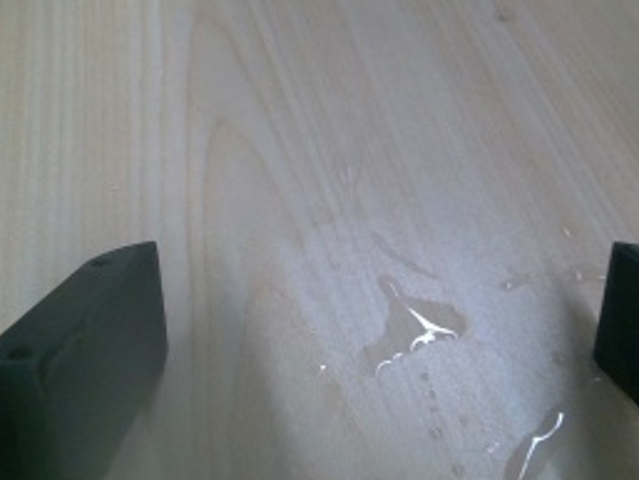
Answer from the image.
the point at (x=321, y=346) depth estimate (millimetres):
104
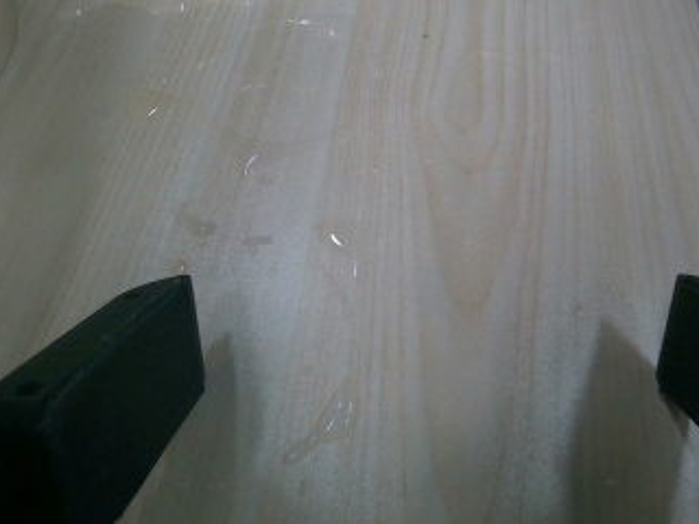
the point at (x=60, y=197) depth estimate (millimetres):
123
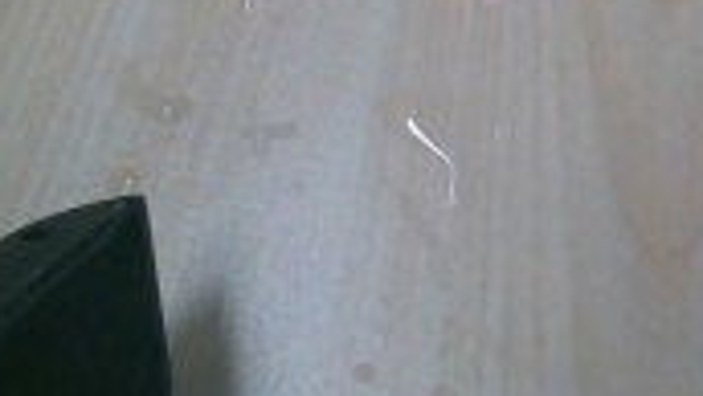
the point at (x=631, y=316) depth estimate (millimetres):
99
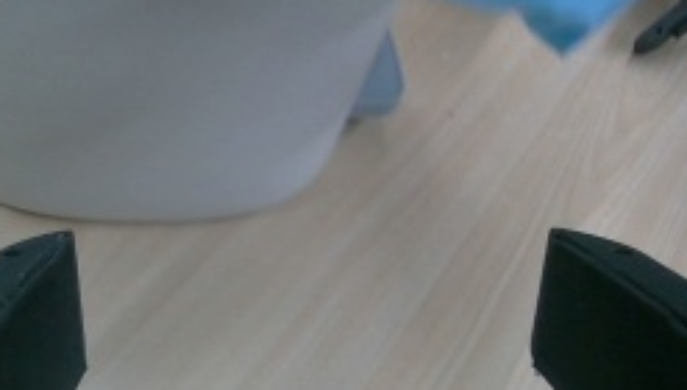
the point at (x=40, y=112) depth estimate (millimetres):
193
